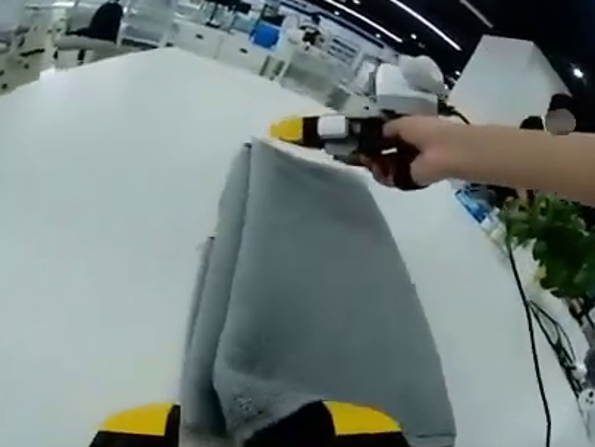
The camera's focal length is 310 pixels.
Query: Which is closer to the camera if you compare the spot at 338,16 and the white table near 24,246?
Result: the white table near 24,246
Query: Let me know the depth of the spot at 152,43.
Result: 2.19 metres
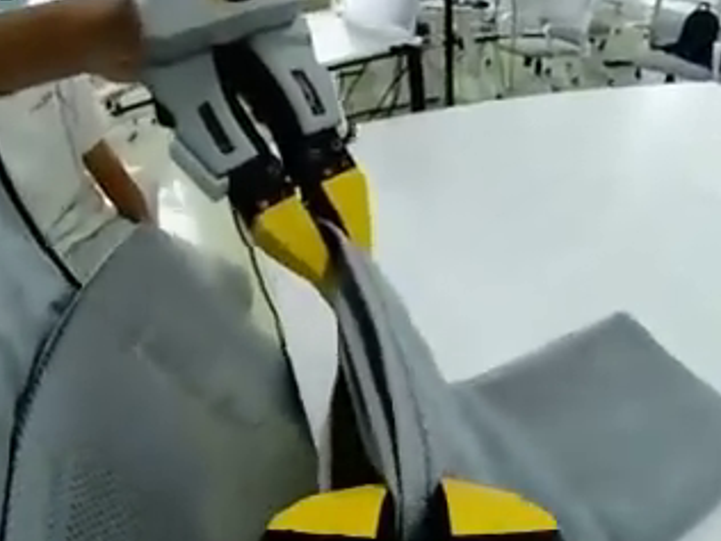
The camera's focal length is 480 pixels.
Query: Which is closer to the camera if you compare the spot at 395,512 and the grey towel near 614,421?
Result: the spot at 395,512
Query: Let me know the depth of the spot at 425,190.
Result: 0.59 metres
